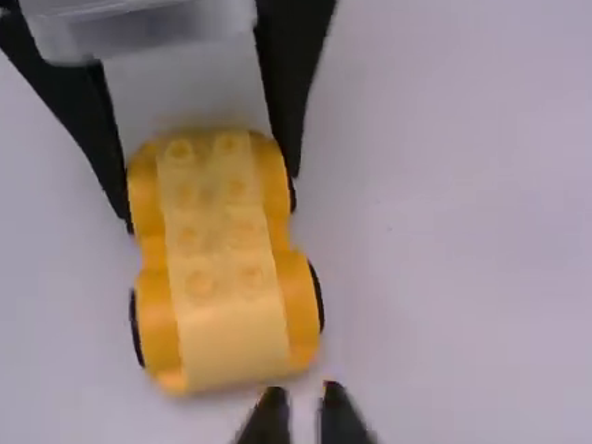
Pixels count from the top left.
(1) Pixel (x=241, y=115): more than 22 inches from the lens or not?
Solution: no
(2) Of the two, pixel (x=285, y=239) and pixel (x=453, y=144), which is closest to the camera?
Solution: pixel (x=285, y=239)
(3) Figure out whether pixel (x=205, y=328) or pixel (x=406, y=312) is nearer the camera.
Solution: pixel (x=205, y=328)
